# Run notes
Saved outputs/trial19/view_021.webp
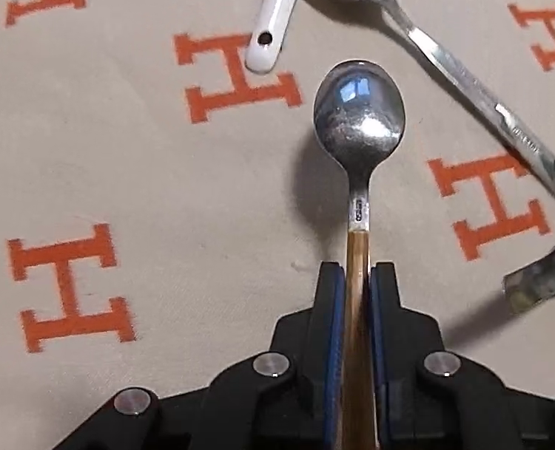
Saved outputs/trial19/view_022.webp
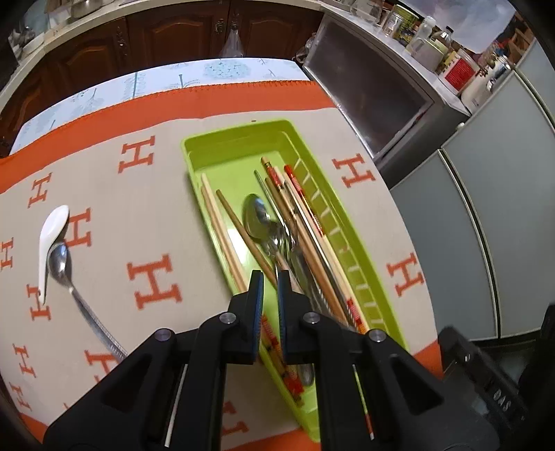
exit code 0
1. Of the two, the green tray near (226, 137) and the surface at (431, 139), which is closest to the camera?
green tray near (226, 137)
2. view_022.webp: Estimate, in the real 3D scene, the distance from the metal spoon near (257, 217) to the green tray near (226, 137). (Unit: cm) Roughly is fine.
9
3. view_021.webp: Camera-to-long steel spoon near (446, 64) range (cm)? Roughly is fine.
18
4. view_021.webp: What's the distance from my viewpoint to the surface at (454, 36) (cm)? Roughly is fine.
20
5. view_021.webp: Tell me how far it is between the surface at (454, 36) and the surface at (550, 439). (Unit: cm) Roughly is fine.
19
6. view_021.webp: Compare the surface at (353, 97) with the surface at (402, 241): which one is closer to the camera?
surface at (353, 97)
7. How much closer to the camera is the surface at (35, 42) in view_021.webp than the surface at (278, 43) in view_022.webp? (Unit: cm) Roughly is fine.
49
